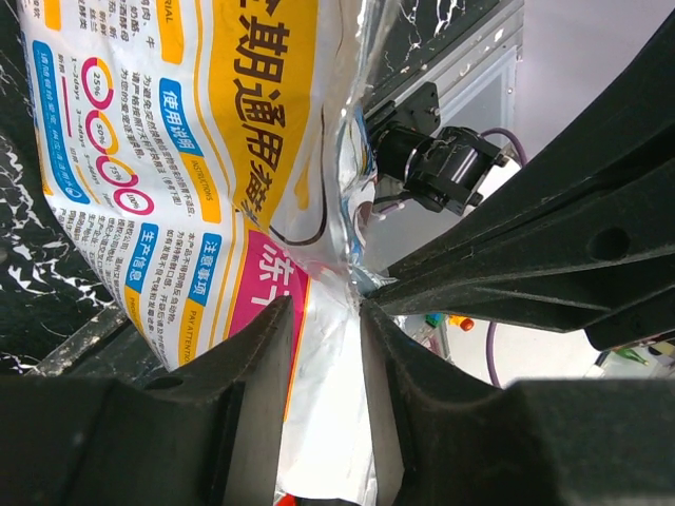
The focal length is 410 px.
Is the gap between the camera and the surface at <200, 401> smaller than 13 centimetres?
=> Yes
The surface at <583, 227> to the surface at <49, 237>, how far? Roughly is fine.
=> Approximately 35 centimetres
Depth-wise, how much farther is the surface at <583, 227> than the surface at <572, 430>? Roughly is fine.
=> Approximately 8 centimetres
am i right that the surface at <49, 237> is further from camera than the surface at <312, 481>
=> Yes
Estimate the distance from the camera to the surface at <569, 69>. Roughly is fine.
=> Approximately 57 centimetres
Find the depth of the surface at <141, 343>. Roughly is fine.
=> Approximately 42 centimetres
Any idea how far the surface at <141, 343> is from the surface at <572, 430>? Roughly is fine.
=> Approximately 45 centimetres
